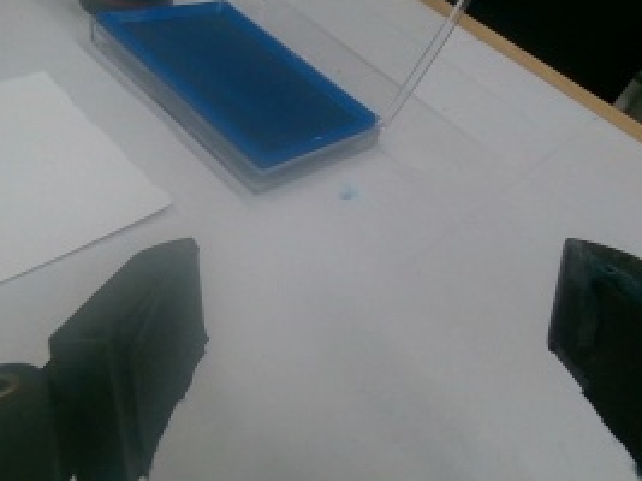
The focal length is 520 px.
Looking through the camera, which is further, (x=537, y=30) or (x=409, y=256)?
(x=537, y=30)

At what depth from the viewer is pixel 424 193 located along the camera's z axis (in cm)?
27.2

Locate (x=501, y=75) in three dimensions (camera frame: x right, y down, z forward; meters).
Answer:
(0.143, -0.130, 0.412)

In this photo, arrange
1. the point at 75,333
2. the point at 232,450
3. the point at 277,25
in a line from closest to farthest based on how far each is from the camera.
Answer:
the point at 75,333 < the point at 232,450 < the point at 277,25

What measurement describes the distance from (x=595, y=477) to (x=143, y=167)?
214 millimetres

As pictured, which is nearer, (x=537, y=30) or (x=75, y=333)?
(x=75, y=333)

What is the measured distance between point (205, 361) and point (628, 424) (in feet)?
0.420

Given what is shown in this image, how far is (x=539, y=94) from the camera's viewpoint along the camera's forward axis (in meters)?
0.404

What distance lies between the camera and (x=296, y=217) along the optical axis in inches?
9.13

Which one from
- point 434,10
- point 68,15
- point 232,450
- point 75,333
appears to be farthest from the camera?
point 68,15

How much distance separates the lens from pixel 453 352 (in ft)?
0.664

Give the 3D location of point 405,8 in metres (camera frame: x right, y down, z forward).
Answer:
(0.046, -0.125, 0.284)

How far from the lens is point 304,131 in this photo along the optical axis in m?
0.254

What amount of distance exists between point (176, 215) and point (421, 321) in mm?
108

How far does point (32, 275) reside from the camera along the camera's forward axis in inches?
6.94

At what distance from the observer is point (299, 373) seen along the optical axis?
17.8cm

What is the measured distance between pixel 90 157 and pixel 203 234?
61 mm

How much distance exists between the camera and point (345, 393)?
0.177m

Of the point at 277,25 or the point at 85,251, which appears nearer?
the point at 85,251

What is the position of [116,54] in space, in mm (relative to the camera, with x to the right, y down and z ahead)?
(-103, -94, 269)

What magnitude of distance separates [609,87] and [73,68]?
65.10 inches

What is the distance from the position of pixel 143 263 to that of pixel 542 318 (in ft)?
0.640

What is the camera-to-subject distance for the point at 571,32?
156.1 cm
